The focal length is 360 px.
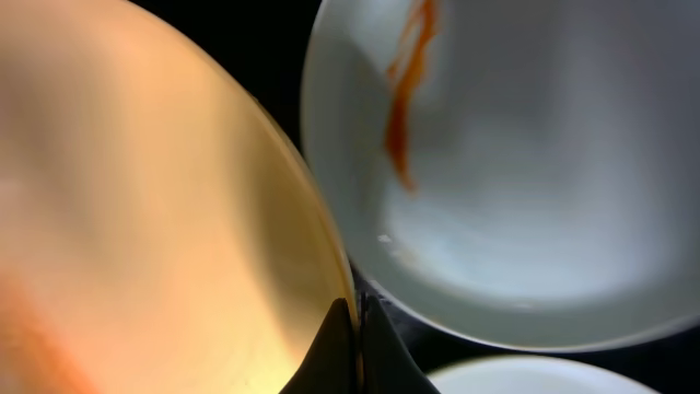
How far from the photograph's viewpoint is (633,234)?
142 millimetres

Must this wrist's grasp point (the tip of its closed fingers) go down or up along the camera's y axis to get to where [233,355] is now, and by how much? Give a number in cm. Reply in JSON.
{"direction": "down", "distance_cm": 2.3}

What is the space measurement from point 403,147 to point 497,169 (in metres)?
0.040

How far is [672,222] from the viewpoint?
13.8cm

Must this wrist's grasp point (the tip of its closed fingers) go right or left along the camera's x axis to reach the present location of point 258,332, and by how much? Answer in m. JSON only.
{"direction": "left", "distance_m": 0.031}

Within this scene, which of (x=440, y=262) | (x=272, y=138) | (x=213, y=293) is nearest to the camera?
(x=272, y=138)

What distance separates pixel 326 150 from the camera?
5.18 inches

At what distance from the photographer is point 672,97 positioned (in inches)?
5.15

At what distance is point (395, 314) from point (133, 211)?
0.383ft

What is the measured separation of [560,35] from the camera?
129mm

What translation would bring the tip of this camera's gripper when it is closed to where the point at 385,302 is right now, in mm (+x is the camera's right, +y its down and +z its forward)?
(18, 13, 65)

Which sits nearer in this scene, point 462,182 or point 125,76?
point 125,76

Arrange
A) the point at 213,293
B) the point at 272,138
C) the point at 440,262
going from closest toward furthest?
the point at 272,138 → the point at 213,293 → the point at 440,262

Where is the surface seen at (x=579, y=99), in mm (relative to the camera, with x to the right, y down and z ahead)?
(89, -37, 135)

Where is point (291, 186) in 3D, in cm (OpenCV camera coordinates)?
(-1.7, -0.3, 11.0)

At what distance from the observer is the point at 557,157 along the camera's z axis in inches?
5.61

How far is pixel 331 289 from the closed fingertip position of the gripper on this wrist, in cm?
1.9

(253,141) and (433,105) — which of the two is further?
(433,105)

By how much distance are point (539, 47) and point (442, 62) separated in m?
0.036

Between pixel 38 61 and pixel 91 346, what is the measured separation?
11.0cm

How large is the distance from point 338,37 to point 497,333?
0.134 meters

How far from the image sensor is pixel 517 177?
146 mm

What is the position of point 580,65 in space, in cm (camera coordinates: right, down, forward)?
(8.7, -4.9, 13.2)

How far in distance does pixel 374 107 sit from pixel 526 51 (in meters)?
0.060

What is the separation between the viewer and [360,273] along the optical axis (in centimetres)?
14.4

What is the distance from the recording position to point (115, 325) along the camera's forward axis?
0.141 m

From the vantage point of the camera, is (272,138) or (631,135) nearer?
(272,138)
